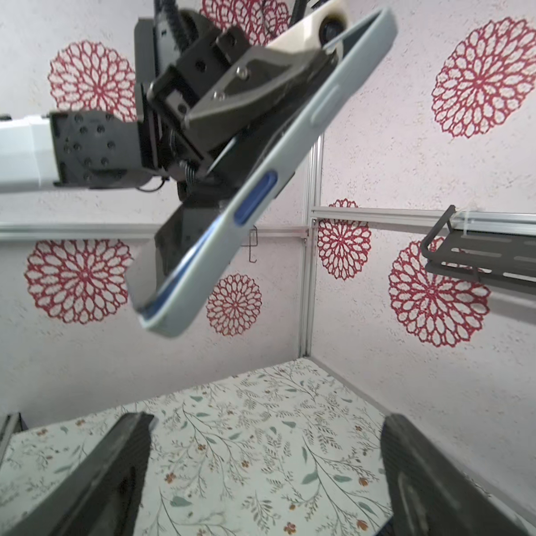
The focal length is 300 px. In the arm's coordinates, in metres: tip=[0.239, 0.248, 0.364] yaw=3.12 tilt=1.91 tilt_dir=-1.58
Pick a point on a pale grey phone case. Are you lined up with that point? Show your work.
Pale grey phone case: pixel (305, 134)
Going straight down, the gripper lands: below the picture
Offset right in the picture: about 0.014 m
Offset up in the picture: about 0.021 m
Picture right, in the arm's axes = (cos(yaw), sin(yaw)) = (cos(3.12), sin(3.12)) = (-1.000, 0.022)
Picture up, in the arm's axes = (-sin(yaw), cos(yaw)) = (-0.022, -1.000)
Move = offset right * picture right + offset up * picture up = 0.014 * (-1.000, 0.022) + 0.021 * (-0.022, -1.000) = (-0.014, -0.021) m
Goal = tip + move = (0.239, 0.248) + (-0.014, -0.021) = (0.225, 0.227) m
Distance to move = sqrt((-0.014)^2 + (-0.021)^2) = 0.025 m
Lined up (within 0.02 m)? 0.025 >= 0.02, so no
